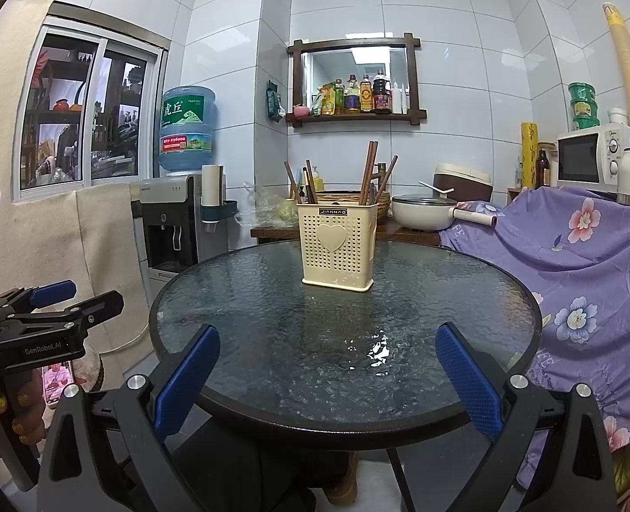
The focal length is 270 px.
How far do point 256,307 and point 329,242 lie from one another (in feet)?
0.561

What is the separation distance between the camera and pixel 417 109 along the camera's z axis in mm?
1189

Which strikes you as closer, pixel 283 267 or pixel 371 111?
pixel 283 267

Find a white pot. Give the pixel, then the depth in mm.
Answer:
(420, 211), 957 mm

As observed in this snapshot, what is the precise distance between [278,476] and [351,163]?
1416 mm

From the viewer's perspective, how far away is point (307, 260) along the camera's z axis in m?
0.516

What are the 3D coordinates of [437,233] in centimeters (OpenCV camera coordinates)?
(47.8, -8.5, 97.8)

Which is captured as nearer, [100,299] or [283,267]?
[100,299]

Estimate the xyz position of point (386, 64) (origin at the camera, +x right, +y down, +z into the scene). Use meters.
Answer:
(0.389, -1.069, 1.195)

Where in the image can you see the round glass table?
(249, 314)

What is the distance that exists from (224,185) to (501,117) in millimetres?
1521

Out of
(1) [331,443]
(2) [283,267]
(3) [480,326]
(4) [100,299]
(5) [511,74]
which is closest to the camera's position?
(4) [100,299]

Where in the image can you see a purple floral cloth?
[590, 279]

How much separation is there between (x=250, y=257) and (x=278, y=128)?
0.918 metres

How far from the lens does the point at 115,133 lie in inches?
36.92

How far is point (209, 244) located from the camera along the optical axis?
1.128m

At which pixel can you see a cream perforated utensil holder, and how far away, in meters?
(337, 246), 0.479 meters

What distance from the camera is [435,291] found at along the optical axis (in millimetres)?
470

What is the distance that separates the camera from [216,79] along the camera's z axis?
1.075m

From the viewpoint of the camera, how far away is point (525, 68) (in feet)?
3.016

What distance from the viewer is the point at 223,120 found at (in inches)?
44.18
